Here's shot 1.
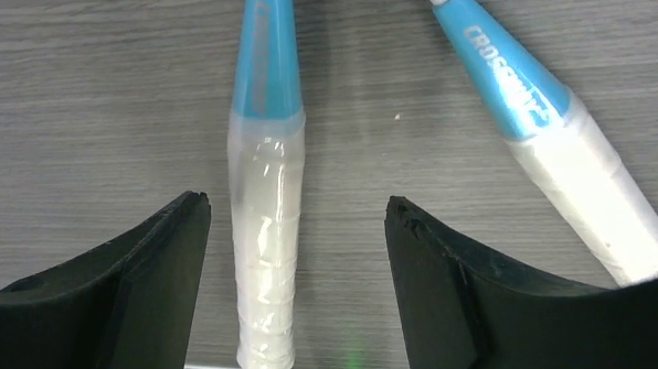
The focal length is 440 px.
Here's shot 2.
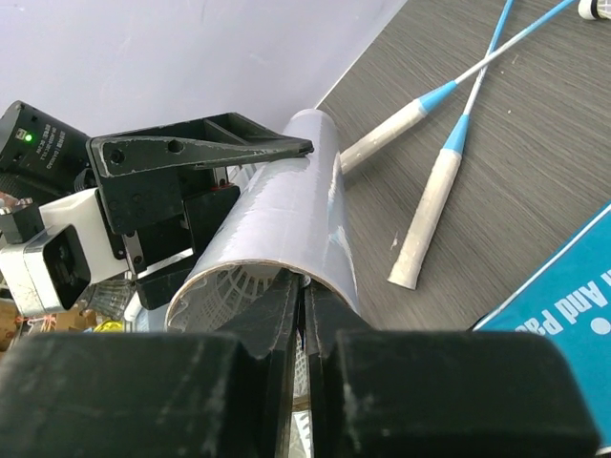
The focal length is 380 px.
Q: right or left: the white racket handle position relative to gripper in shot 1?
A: right
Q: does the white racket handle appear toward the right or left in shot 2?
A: right
